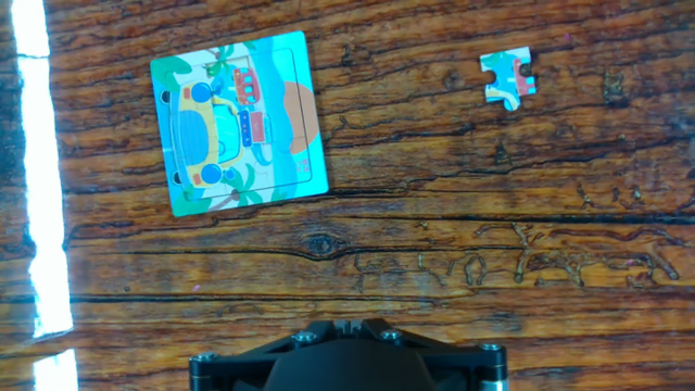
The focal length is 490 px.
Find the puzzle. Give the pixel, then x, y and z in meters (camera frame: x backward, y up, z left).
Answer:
(240,123), at (-0.453, 0.073, 0.103)

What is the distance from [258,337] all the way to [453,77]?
11.64 inches

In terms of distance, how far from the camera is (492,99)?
0.429 meters

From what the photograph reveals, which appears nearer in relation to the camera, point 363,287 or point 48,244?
point 363,287

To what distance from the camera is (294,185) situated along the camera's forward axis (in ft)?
1.468

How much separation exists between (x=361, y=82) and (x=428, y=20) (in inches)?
3.15

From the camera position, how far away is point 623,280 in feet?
1.382

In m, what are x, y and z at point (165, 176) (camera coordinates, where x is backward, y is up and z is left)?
(-0.467, 0.025, 0.177)

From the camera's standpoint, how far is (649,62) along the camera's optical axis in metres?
0.417

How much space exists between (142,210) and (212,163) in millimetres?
83

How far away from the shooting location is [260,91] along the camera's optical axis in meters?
0.451

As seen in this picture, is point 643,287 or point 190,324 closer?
point 643,287

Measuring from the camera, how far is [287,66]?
44.8 centimetres

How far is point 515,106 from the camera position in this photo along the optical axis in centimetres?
42.7

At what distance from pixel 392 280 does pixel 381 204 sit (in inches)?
2.73

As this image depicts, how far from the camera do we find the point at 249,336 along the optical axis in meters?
0.459

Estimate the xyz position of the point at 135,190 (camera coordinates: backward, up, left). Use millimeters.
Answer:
(-470, 11, 207)
